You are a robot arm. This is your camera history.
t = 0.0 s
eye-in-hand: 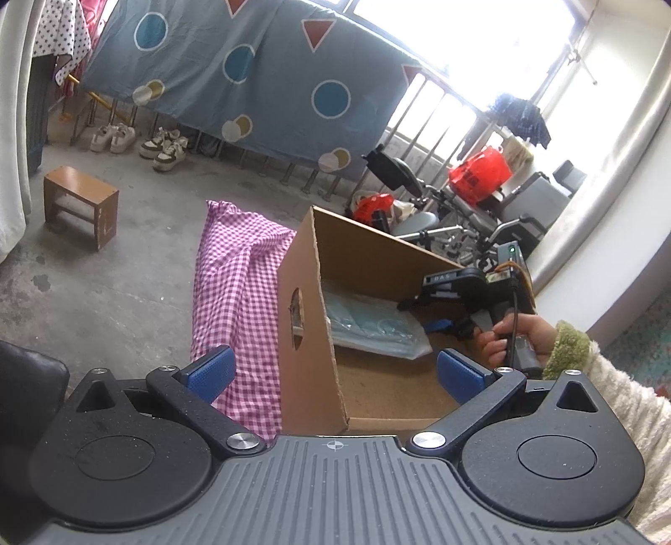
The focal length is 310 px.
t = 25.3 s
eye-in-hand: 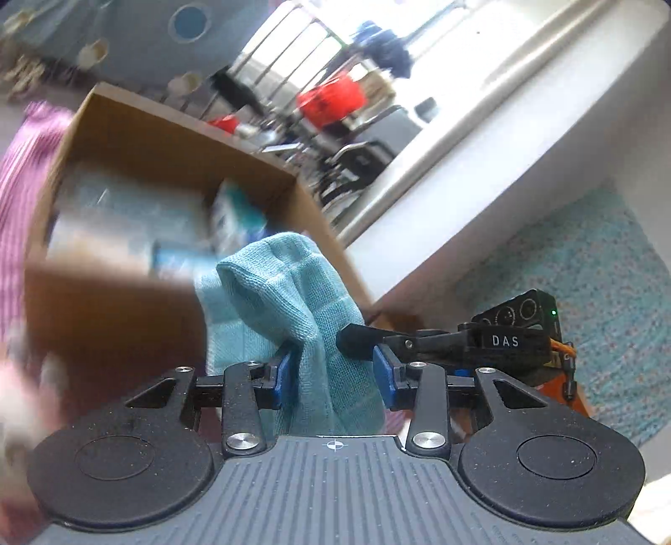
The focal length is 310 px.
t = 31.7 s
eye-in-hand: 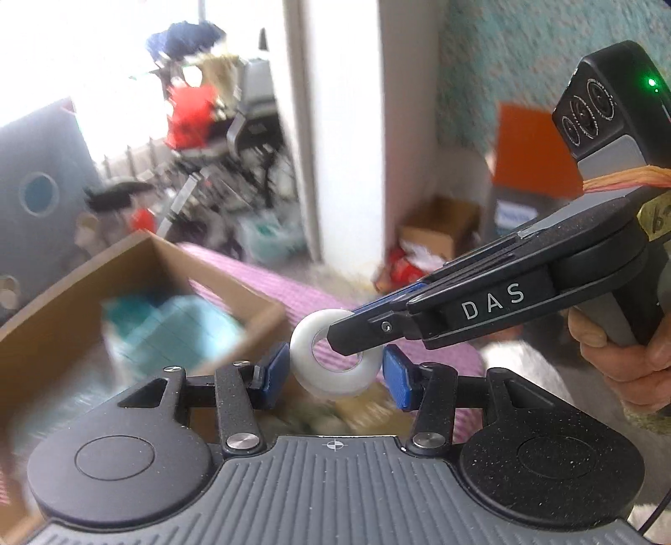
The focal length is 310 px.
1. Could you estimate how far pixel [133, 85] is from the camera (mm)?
around 1184 mm
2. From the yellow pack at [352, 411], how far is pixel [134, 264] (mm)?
around 330 mm
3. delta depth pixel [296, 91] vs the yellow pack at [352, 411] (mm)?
around 610 mm
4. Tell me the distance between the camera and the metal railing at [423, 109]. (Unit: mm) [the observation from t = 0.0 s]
around 1538 mm
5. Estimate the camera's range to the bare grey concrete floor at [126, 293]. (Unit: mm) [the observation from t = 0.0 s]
around 744 mm
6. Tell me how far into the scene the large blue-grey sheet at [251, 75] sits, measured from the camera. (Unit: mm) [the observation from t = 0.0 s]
around 1240 mm
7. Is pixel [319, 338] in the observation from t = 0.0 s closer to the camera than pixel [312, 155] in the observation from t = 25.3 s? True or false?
true
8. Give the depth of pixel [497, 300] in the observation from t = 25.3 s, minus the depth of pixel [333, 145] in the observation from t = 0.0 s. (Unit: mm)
-233 mm
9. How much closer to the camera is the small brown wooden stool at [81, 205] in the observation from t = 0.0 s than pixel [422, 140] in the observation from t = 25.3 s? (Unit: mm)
368 mm
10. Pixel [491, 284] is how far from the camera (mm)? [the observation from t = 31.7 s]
around 94 mm
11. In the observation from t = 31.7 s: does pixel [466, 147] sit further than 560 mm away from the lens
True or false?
true
